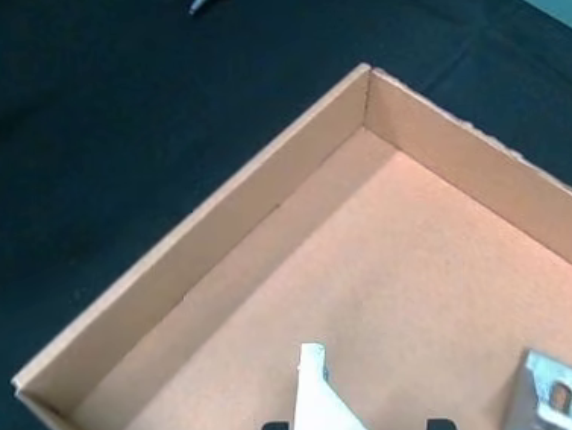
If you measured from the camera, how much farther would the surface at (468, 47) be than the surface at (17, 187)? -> Depth difference is 5.0 centimeters.
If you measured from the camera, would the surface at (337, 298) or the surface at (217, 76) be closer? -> The closer one is the surface at (337, 298).
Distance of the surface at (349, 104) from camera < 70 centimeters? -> Yes.
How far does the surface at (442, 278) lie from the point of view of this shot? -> The depth is 26.4 centimeters.
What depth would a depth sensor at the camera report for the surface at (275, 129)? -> Somewhere near 31.1 centimeters.
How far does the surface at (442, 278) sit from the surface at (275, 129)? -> Around 11.5 centimeters.
